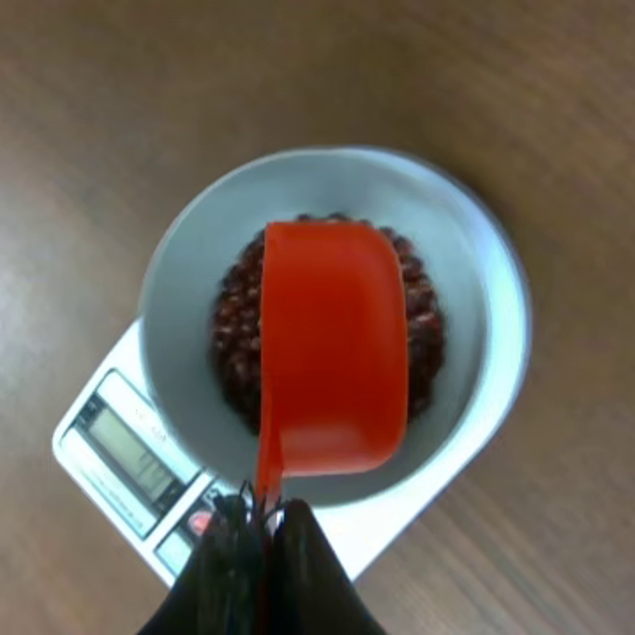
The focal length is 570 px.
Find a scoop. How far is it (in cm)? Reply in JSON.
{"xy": [332, 314], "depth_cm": 12.0}
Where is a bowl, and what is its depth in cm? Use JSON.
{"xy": [316, 182], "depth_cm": 20.6}
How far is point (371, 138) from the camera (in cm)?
27.6
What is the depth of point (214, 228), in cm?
21.9
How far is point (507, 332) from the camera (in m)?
0.216
